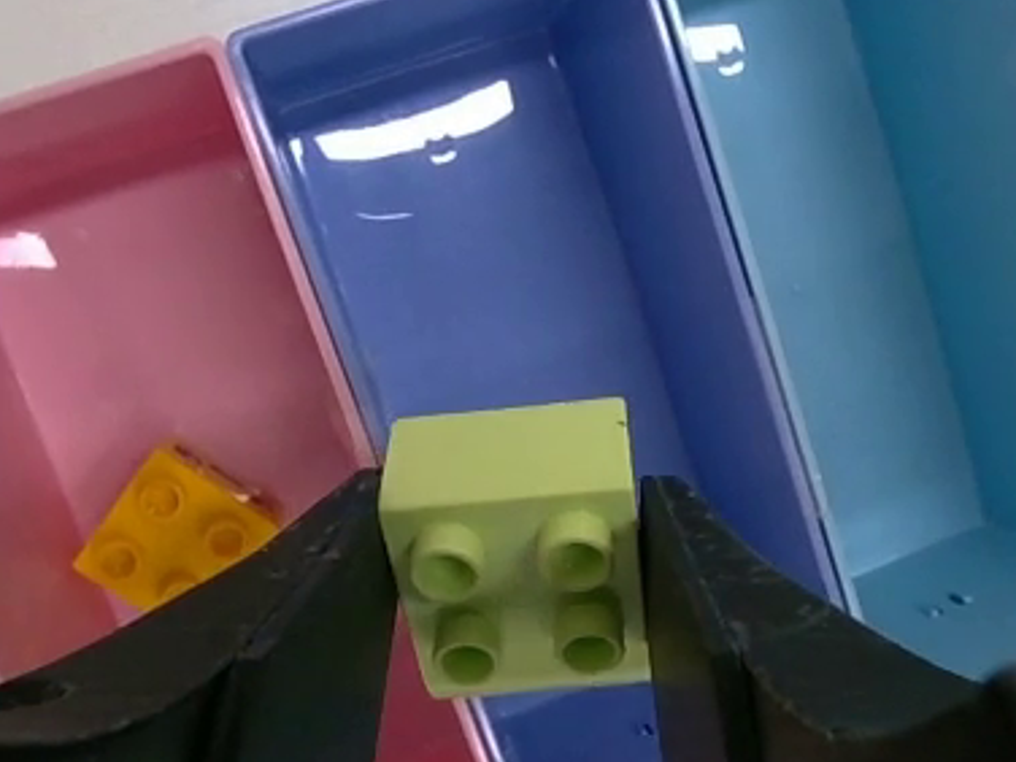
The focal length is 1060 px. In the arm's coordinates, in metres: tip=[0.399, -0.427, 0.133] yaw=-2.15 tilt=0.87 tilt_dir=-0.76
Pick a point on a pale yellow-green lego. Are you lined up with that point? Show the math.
Pale yellow-green lego: at (509, 503)
Going straight down, the gripper lands at: (515, 497)
Error right in the picture: about -0.004 m
Error up in the picture: about 0.002 m
Picture right, in the arm's axes = (cos(yaw), sin(yaw)) = (cos(-2.15), sin(-2.15)) = (-0.547, -0.837)
Picture up, in the arm's axes = (-sin(yaw), cos(yaw)) = (0.837, -0.547)
Move = error right * picture right + error up * picture up = -0.004 * (-0.547, -0.837) + 0.002 * (0.837, -0.547) = (0.004, 0.002) m
Goal = tip + move = (0.399, -0.427) + (0.004, 0.002) = (0.403, -0.425) m
Distance to move = sqrt(0.004^2 + 0.002^2) = 0.004 m
Lined up (within 0.02 m)? 0.004 < 0.02, so yes
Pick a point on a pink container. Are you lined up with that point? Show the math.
Pink container: at (58, 285)
Going straight down, the gripper lands at: (515, 497)
Error right in the picture: about -0.086 m
Error up in the picture: about 0.036 m
Picture right, in the arm's axes = (cos(yaw), sin(yaw)) = (cos(-2.15), sin(-2.15)) = (-0.547, -0.837)
Picture up, in the arm's axes = (-sin(yaw), cos(yaw)) = (0.837, -0.547)
Move = error right * picture right + error up * picture up = -0.086 * (-0.547, -0.837) + 0.036 * (0.837, -0.547) = (0.077, 0.052) m
Goal = tip + move = (0.399, -0.427) + (0.077, 0.052) = (0.476, -0.375) m
Distance to move = sqrt(0.077^2 + 0.052^2) = 0.093 m
Lined up (within 0.02 m)? 0.093 >= 0.02, so no
